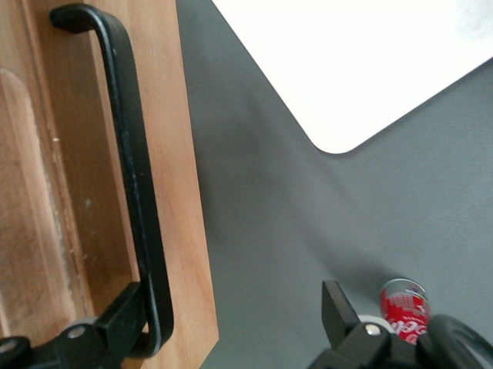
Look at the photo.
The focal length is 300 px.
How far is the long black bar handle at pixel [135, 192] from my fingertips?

69 mm

